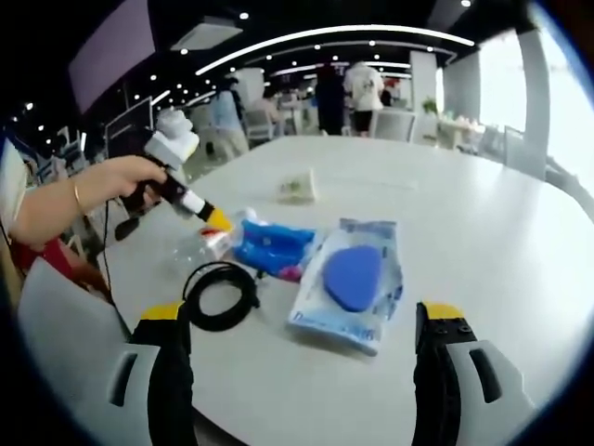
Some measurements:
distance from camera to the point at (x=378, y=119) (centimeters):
133.7
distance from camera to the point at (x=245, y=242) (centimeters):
31.3
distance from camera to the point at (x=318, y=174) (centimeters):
57.1
